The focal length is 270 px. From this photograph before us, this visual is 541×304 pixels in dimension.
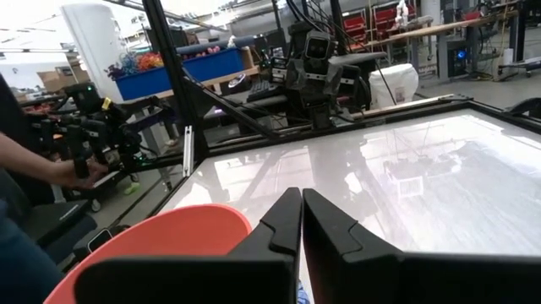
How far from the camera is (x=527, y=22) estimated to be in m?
3.880

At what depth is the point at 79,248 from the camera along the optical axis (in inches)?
15.37

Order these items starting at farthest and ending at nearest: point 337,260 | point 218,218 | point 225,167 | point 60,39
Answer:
1. point 60,39
2. point 225,167
3. point 218,218
4. point 337,260

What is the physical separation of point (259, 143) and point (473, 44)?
4.811 m

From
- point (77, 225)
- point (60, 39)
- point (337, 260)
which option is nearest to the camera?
point (337, 260)

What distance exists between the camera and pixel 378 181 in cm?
51.5

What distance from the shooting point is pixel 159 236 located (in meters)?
0.257

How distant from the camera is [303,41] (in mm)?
570

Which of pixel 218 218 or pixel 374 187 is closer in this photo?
pixel 218 218

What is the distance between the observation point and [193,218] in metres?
0.259

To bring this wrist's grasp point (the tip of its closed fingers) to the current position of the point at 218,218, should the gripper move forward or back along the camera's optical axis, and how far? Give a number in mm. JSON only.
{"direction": "forward", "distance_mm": 140}

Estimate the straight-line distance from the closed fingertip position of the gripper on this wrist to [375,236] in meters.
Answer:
0.045

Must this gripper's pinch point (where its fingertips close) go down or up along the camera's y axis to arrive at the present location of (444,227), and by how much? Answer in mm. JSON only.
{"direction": "down", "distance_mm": 80}

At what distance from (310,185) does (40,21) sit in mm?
4918

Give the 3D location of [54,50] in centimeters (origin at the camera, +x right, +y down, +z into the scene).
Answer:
(-306.7, -147.8, 383.6)

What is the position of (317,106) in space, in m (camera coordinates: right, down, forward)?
(0.141, -0.146, 0.841)

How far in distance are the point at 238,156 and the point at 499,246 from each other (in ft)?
2.103

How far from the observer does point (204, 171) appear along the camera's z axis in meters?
0.781

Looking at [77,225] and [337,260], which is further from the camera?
[77,225]

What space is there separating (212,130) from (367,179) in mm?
723

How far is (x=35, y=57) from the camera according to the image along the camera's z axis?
3693 mm

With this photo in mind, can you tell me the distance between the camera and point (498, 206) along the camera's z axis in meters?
0.378

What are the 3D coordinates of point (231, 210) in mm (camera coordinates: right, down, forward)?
(-34, 48, 235)

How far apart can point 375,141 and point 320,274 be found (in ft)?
2.212

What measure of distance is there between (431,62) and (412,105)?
4.590 metres

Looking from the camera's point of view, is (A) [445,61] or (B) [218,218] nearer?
(B) [218,218]

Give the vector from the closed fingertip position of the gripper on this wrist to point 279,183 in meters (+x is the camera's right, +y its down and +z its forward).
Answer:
(0.007, 0.046, 0.503)
